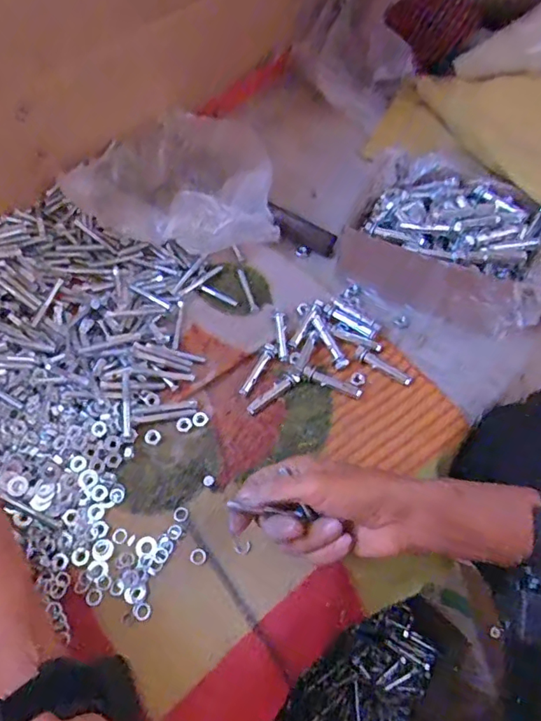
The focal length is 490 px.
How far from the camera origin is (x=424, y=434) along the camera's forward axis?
1.429 ft

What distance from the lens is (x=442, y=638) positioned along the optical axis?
0.605 meters

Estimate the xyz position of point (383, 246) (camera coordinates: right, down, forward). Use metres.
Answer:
(0.103, -0.104, 0.459)

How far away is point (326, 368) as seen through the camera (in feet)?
1.527

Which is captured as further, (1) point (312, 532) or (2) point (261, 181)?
(2) point (261, 181)

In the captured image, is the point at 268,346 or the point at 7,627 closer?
the point at 7,627

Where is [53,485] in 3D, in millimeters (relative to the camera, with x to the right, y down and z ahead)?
(-180, 104, 400)

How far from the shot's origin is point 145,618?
355mm

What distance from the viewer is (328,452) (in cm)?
42.7

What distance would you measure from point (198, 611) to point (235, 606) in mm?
27

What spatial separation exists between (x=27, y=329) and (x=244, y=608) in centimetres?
32.1

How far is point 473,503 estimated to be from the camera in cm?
31.7

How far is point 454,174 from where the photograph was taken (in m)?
0.498

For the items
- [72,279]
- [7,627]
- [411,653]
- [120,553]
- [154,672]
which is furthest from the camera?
[411,653]

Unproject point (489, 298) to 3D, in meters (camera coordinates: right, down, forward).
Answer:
(0.191, -0.054, 0.442)

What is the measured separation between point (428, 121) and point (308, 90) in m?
0.164

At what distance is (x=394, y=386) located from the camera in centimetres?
45.5

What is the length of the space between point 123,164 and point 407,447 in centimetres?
46.3

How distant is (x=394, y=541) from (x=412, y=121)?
1.662 ft

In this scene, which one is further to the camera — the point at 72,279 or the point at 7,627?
the point at 72,279

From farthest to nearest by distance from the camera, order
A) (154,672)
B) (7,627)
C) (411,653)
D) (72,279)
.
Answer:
(411,653), (72,279), (154,672), (7,627)

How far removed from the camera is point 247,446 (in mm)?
425

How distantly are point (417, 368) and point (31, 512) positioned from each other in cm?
35.7
